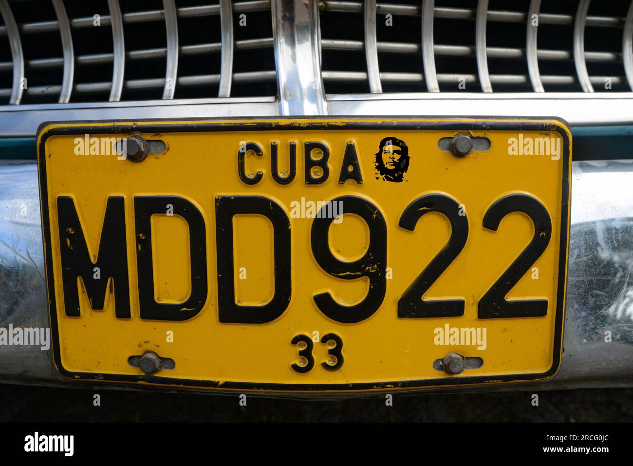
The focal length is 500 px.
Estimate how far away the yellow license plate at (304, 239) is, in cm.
27.8
